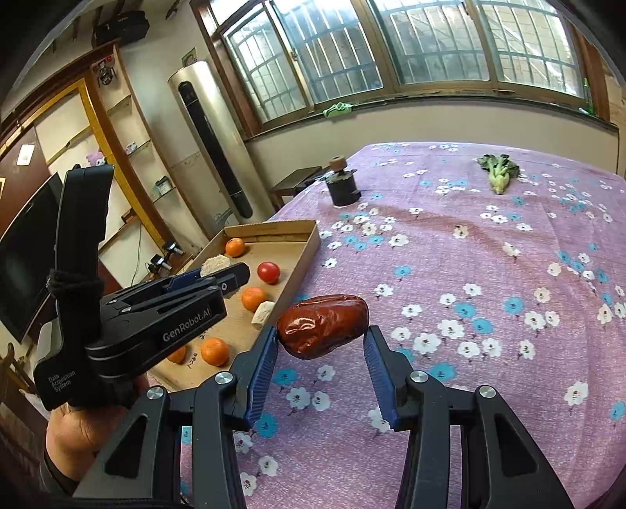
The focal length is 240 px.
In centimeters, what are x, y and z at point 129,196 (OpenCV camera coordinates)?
(-152.1, -58.3, 141.4)

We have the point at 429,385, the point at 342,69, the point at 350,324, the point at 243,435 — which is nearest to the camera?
the point at 429,385

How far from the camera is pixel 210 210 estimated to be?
6.831ft

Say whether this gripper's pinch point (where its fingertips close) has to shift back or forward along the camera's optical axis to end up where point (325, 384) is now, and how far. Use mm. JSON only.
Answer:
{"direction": "forward", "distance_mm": 77}

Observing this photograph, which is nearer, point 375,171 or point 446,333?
point 446,333

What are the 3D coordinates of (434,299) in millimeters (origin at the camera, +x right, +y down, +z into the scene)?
(123, 32, 237)

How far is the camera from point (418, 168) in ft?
1.62

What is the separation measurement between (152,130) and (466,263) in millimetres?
2265

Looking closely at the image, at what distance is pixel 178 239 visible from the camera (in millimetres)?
1887

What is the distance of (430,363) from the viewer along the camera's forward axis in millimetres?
187

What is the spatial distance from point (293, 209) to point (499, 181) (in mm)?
422

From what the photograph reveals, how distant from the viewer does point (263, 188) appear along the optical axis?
6.686 feet

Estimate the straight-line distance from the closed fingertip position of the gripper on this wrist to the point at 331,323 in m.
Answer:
0.02

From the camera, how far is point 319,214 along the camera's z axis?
463 millimetres

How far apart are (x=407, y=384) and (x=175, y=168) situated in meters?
2.29

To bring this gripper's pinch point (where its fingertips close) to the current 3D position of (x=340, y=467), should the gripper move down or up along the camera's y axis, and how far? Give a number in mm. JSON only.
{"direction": "down", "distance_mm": 119}

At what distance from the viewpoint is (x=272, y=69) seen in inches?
58.72

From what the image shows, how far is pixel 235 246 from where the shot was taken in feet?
1.33

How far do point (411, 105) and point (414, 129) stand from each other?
145 mm

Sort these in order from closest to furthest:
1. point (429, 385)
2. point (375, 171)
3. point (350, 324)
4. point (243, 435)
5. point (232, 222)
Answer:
point (429, 385) → point (350, 324) → point (243, 435) → point (375, 171) → point (232, 222)

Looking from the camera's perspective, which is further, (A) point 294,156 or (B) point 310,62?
(A) point 294,156

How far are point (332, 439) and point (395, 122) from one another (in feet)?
4.80

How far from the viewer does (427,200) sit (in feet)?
1.25

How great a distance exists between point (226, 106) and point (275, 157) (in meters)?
0.66

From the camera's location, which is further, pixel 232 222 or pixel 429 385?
pixel 232 222

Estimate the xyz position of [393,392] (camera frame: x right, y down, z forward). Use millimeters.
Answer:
(25, 42, 71)

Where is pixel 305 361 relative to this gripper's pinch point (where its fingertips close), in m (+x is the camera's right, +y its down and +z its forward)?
(-0.015, 0.057, 0.105)
